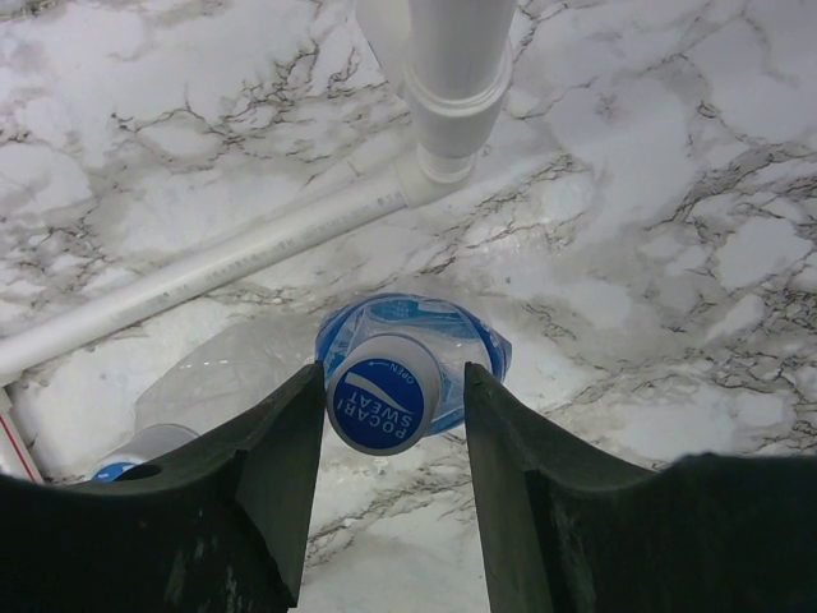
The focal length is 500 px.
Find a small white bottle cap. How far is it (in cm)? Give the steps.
Location: (384, 390)
Opposite edges: (342, 438), (428, 352)
Apparent span = √((428 - 342)² + (438 - 352)²) = 122 px
Real span ≈ 3.4 cm
Depth = focal length × real span / apparent span = 500 × 3.4 / 122 = 13.9 cm
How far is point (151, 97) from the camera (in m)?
0.335
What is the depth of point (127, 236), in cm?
34.6
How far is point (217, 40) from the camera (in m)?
0.327
